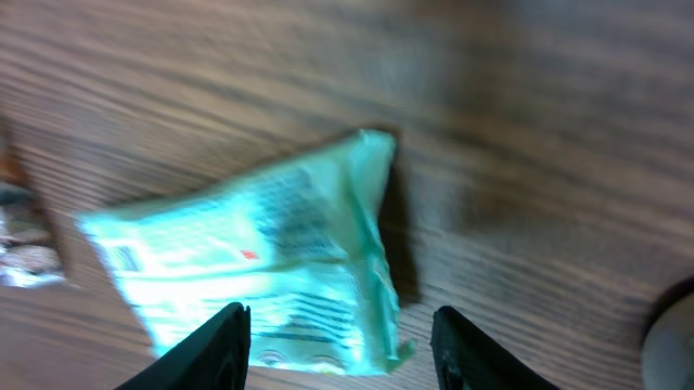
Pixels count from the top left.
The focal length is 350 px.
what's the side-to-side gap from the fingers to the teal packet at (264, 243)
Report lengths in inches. 1.1in to the left
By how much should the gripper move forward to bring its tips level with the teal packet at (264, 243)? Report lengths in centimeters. 2.8cm
